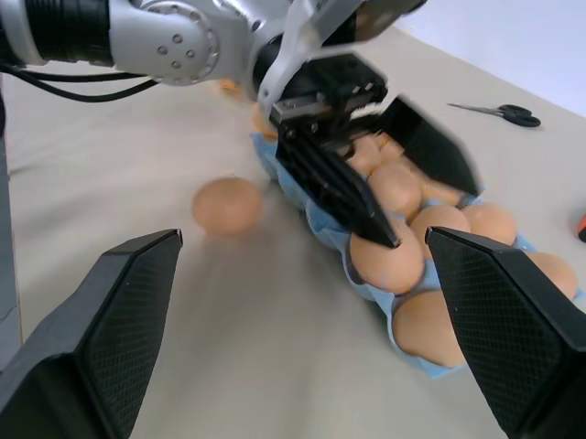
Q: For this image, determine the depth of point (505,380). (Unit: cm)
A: About 6.8 centimetres.
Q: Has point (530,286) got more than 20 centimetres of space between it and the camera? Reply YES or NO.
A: NO.
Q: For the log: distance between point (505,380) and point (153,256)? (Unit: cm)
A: About 7.7 centimetres.
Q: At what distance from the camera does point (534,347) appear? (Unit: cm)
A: About 6.1 centimetres.
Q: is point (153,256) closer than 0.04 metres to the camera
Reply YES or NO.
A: NO.
